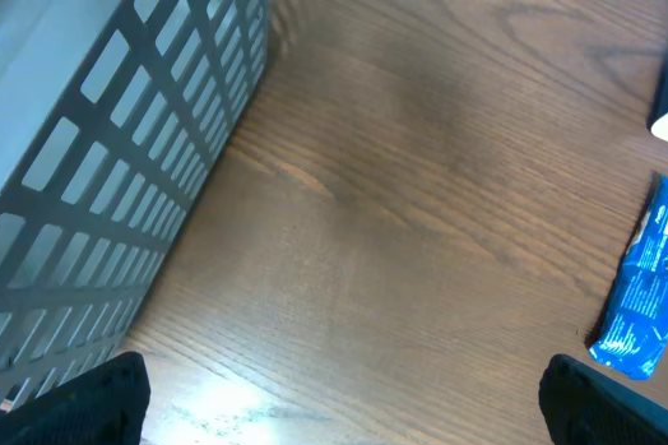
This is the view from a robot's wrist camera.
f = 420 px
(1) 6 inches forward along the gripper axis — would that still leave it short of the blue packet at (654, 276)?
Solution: Yes.
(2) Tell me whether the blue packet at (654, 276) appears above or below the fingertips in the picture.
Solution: Above.
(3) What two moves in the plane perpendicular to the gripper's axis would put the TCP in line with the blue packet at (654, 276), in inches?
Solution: 11.3 to the right, 5.1 down
